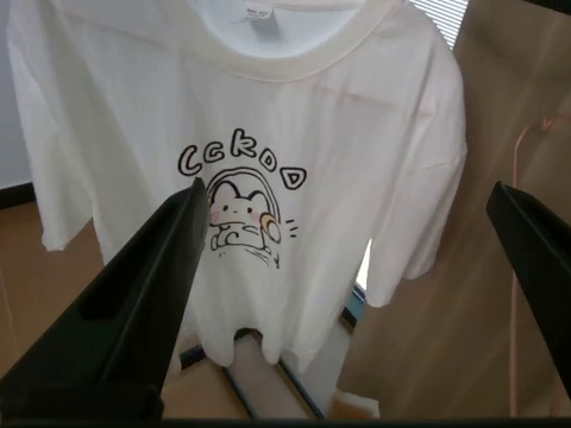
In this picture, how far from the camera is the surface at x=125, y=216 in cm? 54.1 cm
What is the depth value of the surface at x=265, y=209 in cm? 56.5 cm
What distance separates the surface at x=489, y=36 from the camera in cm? 48.3 cm
